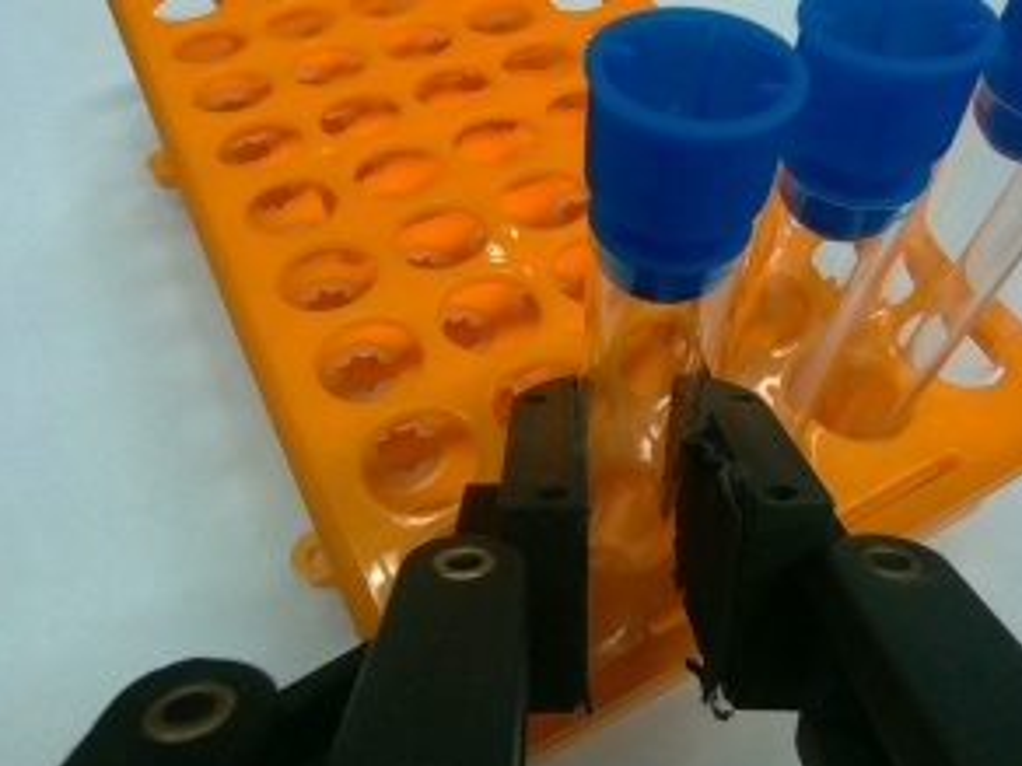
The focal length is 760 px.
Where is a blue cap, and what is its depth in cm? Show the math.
Pixel: (715, 131)
Edges: (586, 153), (778, 153)
Size in the image = 778 - 586 = 192 px
Physical size: about 1.2 cm
Distance from the camera = focal length * physical size / size in the image = 760 * 1.2 / 192 = 4.8 cm
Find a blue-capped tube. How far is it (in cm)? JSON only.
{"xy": [656, 141], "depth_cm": 4.6}
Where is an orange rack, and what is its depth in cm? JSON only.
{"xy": [372, 120], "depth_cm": 17.1}
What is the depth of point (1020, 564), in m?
0.160
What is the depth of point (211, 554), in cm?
16.3
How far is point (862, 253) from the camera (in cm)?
6.9
